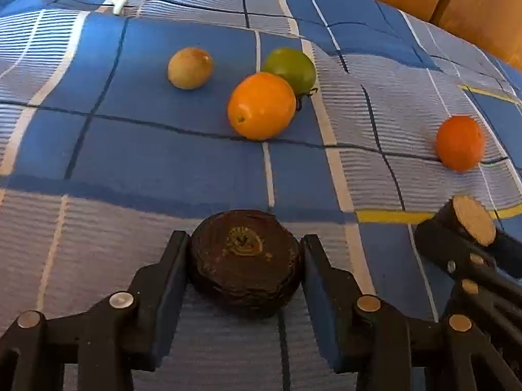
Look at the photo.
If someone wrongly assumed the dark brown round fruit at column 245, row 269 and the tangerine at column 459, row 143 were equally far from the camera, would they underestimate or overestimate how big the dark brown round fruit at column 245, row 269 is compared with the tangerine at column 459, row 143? overestimate
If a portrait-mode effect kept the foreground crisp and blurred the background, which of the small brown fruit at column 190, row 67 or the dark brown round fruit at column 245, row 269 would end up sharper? the dark brown round fruit
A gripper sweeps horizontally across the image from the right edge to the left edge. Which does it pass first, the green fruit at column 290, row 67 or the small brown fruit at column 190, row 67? the green fruit
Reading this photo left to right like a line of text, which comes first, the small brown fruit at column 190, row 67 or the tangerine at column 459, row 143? the small brown fruit
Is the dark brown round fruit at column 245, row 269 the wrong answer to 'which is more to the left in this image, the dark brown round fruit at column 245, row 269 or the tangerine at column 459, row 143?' no
